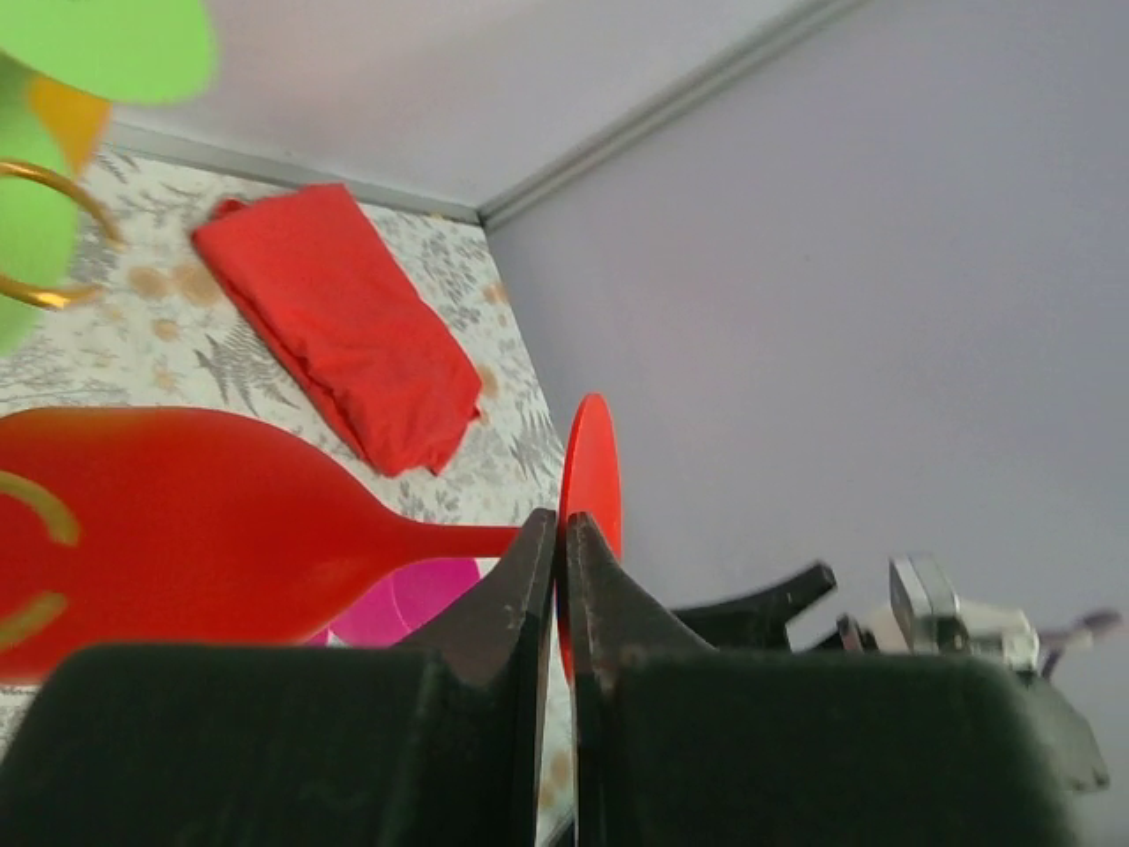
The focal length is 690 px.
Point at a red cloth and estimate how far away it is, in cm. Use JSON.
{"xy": [307, 269], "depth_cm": 63.4}
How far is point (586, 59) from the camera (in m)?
0.731
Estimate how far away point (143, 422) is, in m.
0.184
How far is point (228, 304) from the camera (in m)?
0.585
